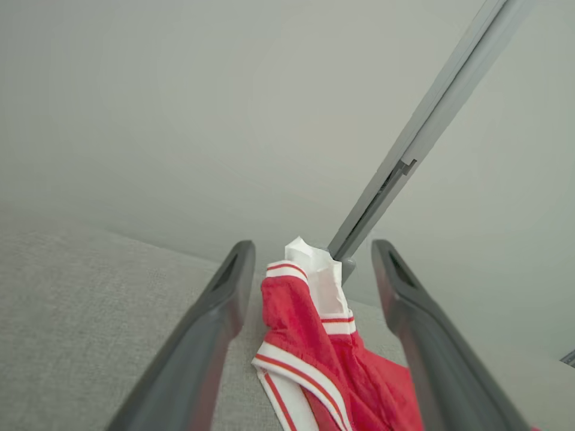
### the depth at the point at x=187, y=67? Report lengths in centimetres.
46.7

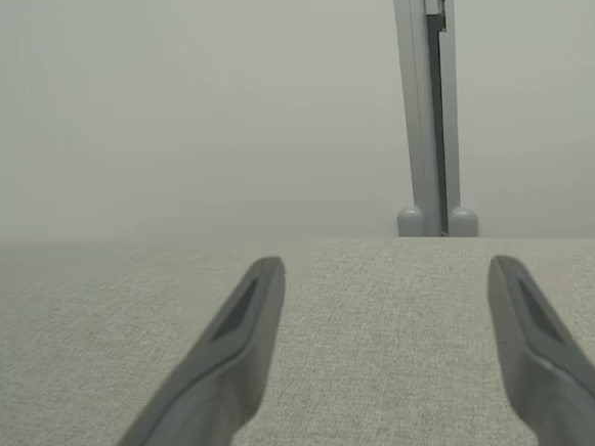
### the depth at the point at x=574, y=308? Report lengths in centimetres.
25.0

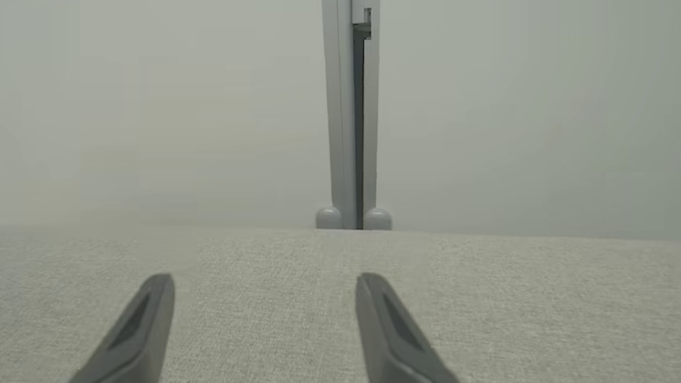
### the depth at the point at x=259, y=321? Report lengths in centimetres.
23.2

